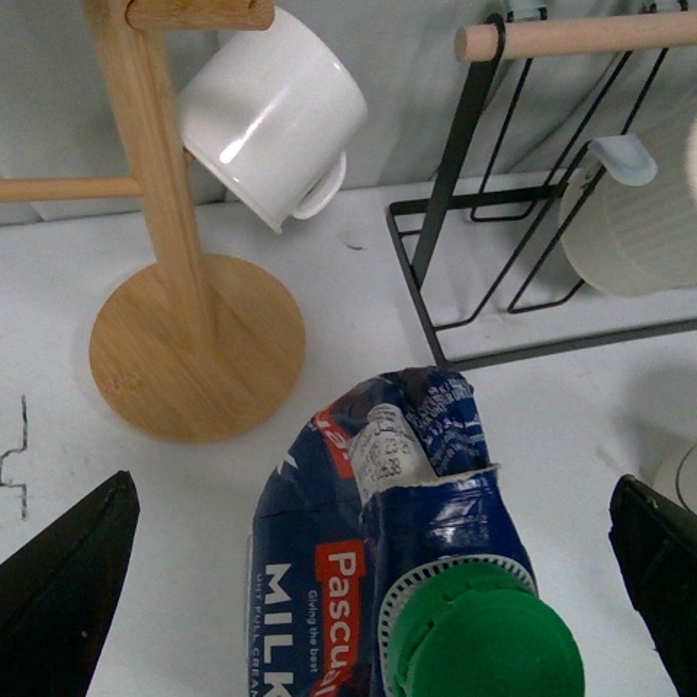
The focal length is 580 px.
**Question:** How should I move — left/right, up/down — so the gripper aims at the green cap?
**Answer:** It needs 1.6 cm right and 1.2 cm down.

**Question:** how far is the cup @ [270, 115] off the gripper centerline, left or right?
**Answer:** 2.4 cm left.

**Question:** Tell me the gap between the fingertips and the wooden mug tree.
**Answer:** About 24.5 cm.

**Question:** In the end effector frame, what up/down move lines me up with the cup @ [270, 115]?
**Answer:** Approximately 3.8 cm up.

